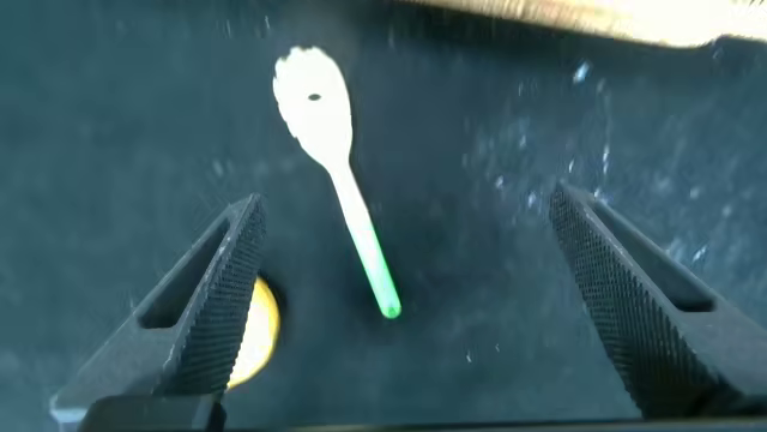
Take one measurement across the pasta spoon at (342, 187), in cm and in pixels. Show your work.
Actual size: about 17.8 cm
Edges: (296, 47), (385, 317)
Size in the image = sqrt((385 - 296)^2 + (317 - 47)^2) = 284 px
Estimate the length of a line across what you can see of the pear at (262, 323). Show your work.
Actual size: about 5.3 cm
Edges: (247, 380), (271, 291)
Size in the image = sqrt((271 - 247)^2 + (380 - 291)^2) = 92 px
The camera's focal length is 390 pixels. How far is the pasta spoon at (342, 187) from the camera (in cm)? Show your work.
Depth = focal length * actual size / size in the image = 390 * 17.8 / 284 = 24.4 cm
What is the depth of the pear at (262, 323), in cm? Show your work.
Depth = focal length * actual size / size in the image = 390 * 5.3 / 92 = 22.5 cm
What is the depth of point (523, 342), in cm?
30.0
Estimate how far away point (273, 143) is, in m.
0.225
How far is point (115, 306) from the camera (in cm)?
25.0
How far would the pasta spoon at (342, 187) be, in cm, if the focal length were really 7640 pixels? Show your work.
Depth = focal length * actual size / size in the image = 7640 * 17.8 / 284 = 478.8 cm
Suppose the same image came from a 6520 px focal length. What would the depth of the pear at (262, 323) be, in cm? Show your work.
Depth = focal length * actual size / size in the image = 6520 * 5.3 / 92 = 375.6 cm
